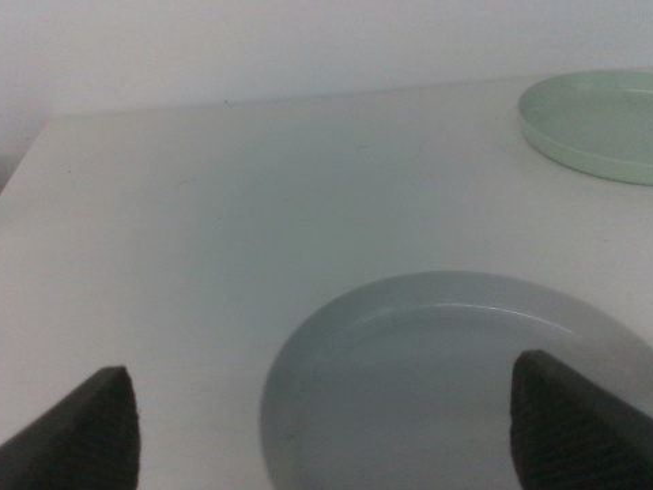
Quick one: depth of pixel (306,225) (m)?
0.424 m
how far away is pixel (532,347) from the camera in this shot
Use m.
0.313 m
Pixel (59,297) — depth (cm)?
37.1 cm
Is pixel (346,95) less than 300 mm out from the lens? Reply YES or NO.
NO
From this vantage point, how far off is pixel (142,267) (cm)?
39.2 cm
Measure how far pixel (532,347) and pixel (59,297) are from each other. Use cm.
27.3 cm
